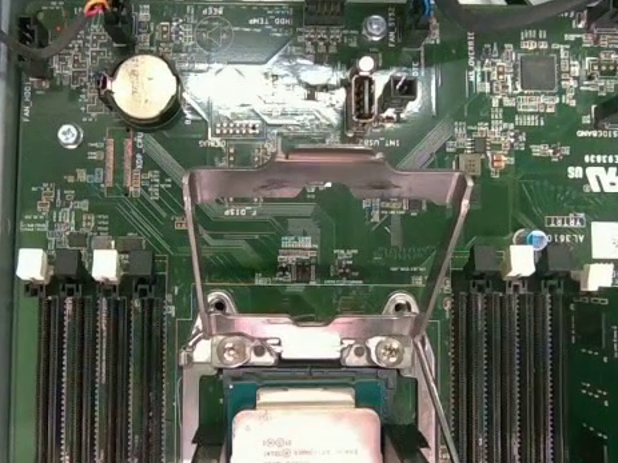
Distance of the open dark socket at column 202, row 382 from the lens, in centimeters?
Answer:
15.7cm.
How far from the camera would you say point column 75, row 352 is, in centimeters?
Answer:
15.4cm.
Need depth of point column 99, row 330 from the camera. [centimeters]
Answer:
15.4cm.
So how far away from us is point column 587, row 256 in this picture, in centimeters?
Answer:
16.9cm.
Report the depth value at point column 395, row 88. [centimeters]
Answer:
16.1cm.
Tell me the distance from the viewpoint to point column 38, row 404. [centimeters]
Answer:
15.2cm.
